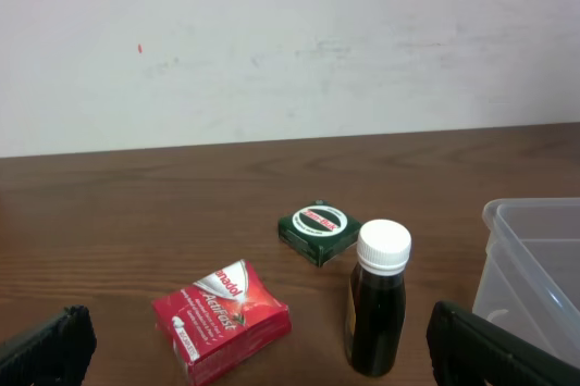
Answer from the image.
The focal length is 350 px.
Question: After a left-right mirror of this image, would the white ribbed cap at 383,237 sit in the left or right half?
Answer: left

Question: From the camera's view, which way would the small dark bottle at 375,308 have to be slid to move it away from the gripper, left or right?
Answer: right

